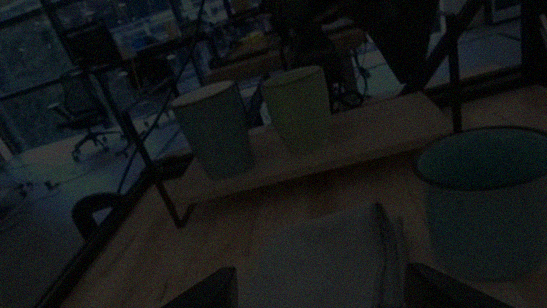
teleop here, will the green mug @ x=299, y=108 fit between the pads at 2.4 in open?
No.
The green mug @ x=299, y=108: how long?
4.7 in.
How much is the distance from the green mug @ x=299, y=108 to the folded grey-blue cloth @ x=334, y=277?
10.2 in.
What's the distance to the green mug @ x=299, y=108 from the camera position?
21.1 in.
